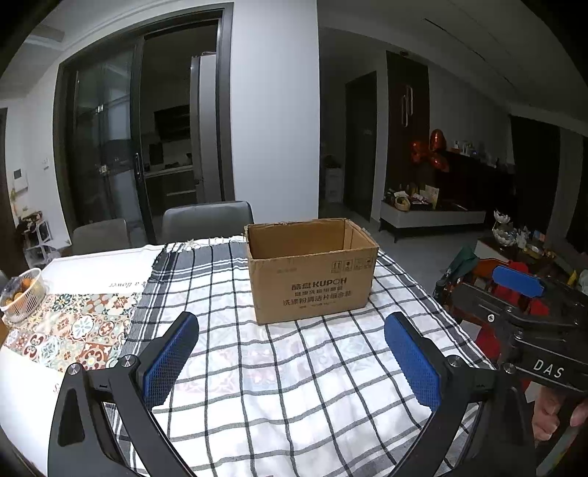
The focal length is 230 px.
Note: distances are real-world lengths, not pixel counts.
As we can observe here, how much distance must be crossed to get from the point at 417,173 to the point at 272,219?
200.4cm

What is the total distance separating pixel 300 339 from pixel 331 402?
0.137 meters

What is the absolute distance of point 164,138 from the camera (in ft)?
9.716

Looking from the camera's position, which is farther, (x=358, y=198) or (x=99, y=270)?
(x=358, y=198)

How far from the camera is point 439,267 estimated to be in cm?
188.4

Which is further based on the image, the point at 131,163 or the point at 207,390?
the point at 131,163

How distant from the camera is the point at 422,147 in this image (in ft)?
7.120

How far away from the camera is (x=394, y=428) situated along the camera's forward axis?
0.217m

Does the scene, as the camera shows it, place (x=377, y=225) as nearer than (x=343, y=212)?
Yes

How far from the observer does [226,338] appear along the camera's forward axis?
15.19 inches

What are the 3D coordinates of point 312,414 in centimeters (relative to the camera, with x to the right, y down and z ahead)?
(3.0, 23.2, 25.5)

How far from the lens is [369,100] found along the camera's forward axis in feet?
7.866

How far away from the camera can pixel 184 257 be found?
2.158ft

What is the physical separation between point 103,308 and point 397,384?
67.5cm

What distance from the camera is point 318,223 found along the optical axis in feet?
1.632

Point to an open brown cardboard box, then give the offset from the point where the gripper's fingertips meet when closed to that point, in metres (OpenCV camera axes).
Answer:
[312,272], offset (0.036, 0.003, 0.247)

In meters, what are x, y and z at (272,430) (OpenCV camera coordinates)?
(-0.025, 0.243, 0.231)

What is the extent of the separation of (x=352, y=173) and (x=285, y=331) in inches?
129.91
